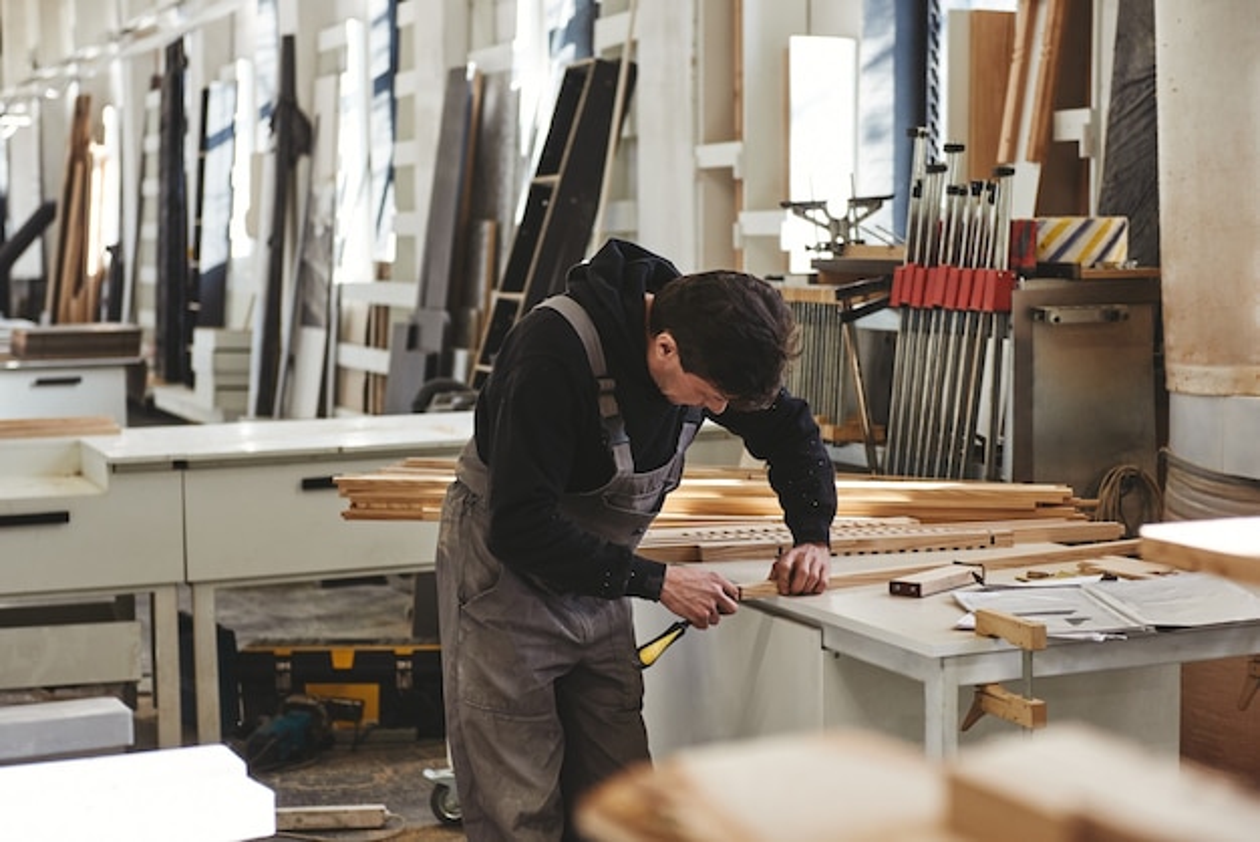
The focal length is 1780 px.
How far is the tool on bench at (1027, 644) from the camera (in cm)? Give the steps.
Opposite edges: (1004, 613), (1004, 720)
True size ≈ 17.2 cm
Size in pixels = 720 - 613 = 107 px
Depth = focal length × true size / size in pixels = 1780 × 17.2 / 107 = 286.1 cm
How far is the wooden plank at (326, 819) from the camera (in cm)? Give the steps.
Opposite edges: (276, 819), (389, 816)
True size ≈ 29.7 cm
Size in pixels = √((389 - 276)² + (819 - 816)²) = 113 px
Depth = focal length × true size / size in pixels = 1780 × 29.7 / 113 = 467.8 cm
